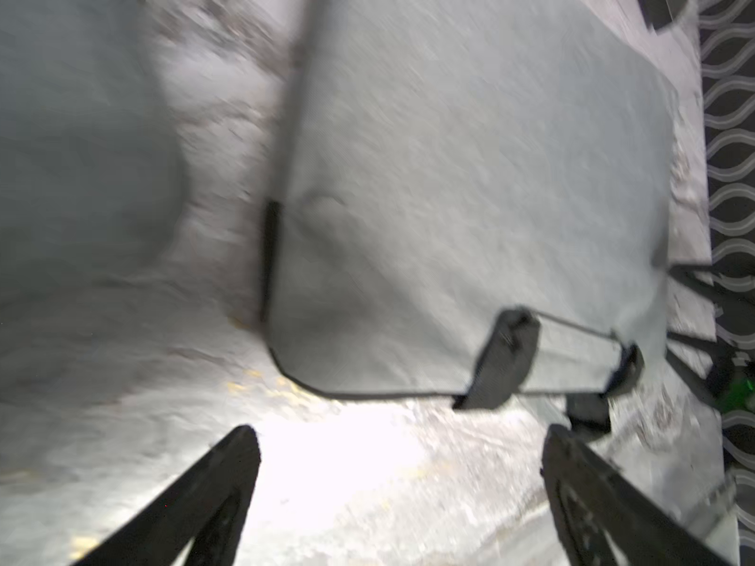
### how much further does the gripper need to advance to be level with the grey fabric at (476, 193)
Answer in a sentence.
Along the gripper's pointing direction, the grey fabric at (476, 193) lies ahead of the fingertips by 108 mm.

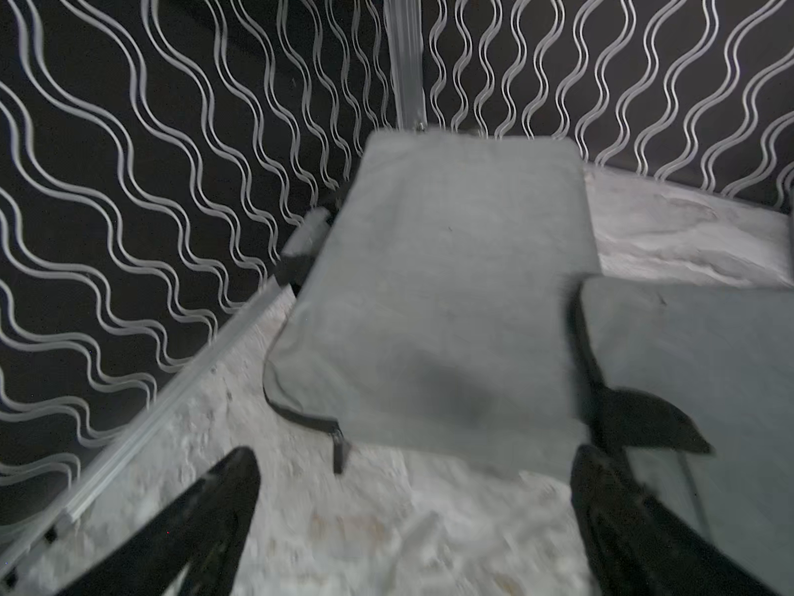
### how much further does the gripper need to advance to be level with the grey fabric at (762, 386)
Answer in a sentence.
Along the gripper's pointing direction, the grey fabric at (762, 386) lies ahead of the fingertips by 105 mm.

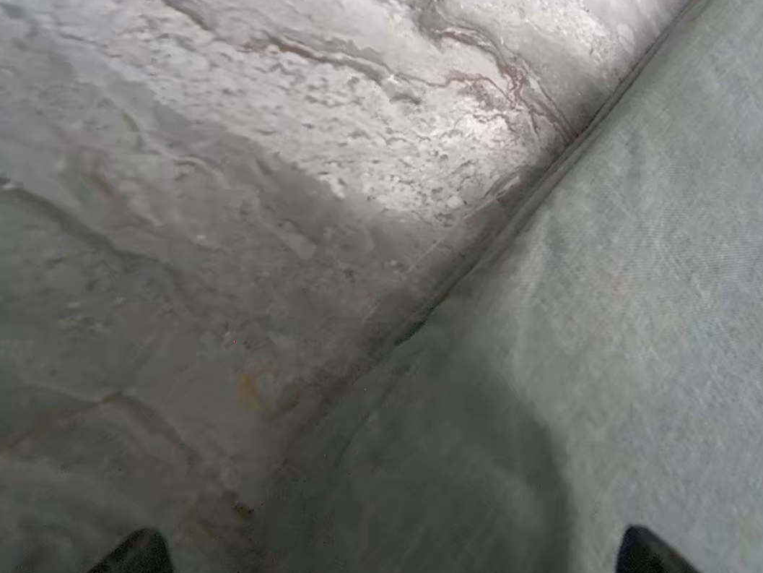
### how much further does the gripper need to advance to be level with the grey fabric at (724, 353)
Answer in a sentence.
Along the gripper's pointing direction, the grey fabric at (724, 353) lies ahead of the fingertips by 63 mm.

